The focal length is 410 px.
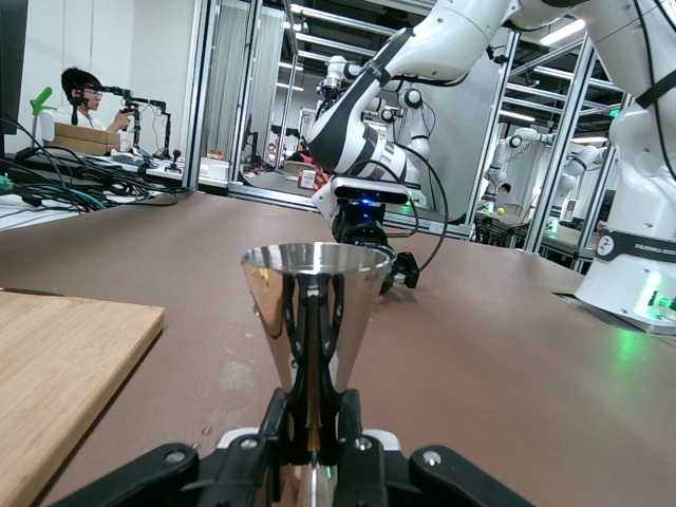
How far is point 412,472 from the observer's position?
0.354ft

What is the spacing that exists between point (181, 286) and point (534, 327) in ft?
1.582

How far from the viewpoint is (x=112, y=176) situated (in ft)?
3.385

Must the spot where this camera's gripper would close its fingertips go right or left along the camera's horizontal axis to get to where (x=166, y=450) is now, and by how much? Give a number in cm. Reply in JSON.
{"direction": "left", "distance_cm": 3.7}

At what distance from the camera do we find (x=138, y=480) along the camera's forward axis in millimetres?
100

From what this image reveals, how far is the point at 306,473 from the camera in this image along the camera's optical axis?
0.129m

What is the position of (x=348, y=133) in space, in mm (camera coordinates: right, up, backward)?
(10, 182, -599)

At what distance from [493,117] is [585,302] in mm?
1372

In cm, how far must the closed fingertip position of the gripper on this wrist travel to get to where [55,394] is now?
16.2

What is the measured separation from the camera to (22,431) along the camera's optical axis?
0.643 ft

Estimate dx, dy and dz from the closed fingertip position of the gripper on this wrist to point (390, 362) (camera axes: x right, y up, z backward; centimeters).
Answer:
(5.7, -3.7, -22.5)

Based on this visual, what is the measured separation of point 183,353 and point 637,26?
2.470ft

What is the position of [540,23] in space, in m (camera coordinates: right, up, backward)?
(0.315, 0.372, -0.643)

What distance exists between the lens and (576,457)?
295 millimetres

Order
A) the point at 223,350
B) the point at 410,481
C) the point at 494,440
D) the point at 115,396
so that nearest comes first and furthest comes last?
the point at 410,481
the point at 115,396
the point at 494,440
the point at 223,350

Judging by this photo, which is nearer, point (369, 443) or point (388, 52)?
point (369, 443)

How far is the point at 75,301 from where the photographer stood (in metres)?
0.346

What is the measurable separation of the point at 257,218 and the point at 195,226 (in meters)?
0.266

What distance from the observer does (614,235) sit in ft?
2.373

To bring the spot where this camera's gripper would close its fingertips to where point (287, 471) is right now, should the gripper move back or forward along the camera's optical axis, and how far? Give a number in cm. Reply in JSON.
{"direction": "back", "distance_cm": 3.0}

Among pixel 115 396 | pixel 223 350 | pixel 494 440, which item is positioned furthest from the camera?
pixel 223 350

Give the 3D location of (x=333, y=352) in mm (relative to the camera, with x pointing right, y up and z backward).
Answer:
(-2, -27, -118)

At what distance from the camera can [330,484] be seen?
0.125m

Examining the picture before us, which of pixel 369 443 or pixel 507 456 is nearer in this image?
pixel 369 443

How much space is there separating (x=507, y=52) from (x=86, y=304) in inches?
80.82

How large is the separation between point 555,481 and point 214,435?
0.220 m

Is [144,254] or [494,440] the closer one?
[494,440]
